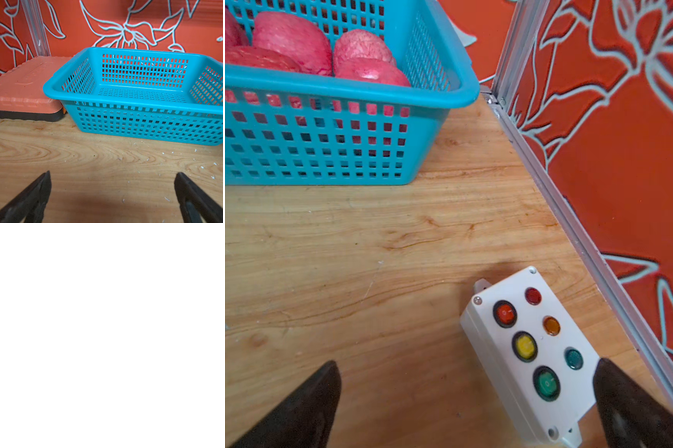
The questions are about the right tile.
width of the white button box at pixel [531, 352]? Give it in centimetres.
6.6 centimetres.
